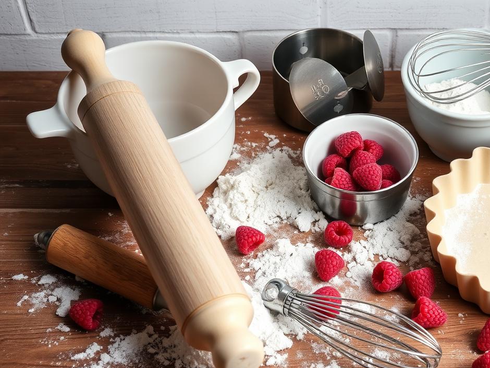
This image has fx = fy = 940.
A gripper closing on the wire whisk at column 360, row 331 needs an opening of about 47 millimetres.
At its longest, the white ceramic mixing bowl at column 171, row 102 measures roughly 208 millimetres.
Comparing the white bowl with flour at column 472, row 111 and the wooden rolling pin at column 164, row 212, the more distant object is the white bowl with flour.
